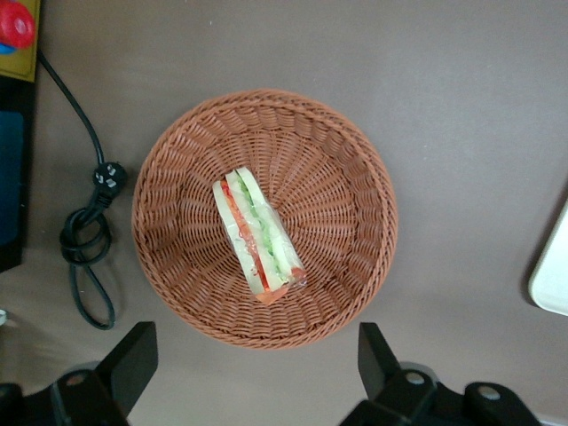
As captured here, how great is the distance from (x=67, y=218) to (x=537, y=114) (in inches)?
22.50

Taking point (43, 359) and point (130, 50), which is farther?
point (43, 359)

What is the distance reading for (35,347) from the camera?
483 mm

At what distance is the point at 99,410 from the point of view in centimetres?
8.6

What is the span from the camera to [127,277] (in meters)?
0.454

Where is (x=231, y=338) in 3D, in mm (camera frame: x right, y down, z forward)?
(-65, 143, 406)

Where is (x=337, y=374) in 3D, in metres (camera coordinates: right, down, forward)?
(0.071, 0.216, 0.474)

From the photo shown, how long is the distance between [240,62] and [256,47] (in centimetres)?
2.5

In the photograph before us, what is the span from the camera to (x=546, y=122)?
395mm

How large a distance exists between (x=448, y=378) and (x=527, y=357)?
107mm

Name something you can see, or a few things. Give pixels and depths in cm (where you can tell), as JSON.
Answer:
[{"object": "sandwich", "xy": [258, 234], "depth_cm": 33.6}, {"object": "coiled black cable", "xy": [87, 244]}, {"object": "basket", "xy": [346, 177], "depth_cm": 40.4}]

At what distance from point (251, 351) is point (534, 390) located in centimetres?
39.0

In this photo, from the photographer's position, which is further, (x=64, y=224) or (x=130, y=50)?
(x=64, y=224)

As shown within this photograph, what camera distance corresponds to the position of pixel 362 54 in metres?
0.386

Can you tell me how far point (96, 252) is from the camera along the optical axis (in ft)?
1.463

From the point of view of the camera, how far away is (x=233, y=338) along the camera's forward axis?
406 mm

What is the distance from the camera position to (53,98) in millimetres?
408

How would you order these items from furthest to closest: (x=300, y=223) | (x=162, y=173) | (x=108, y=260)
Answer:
(x=108, y=260), (x=300, y=223), (x=162, y=173)
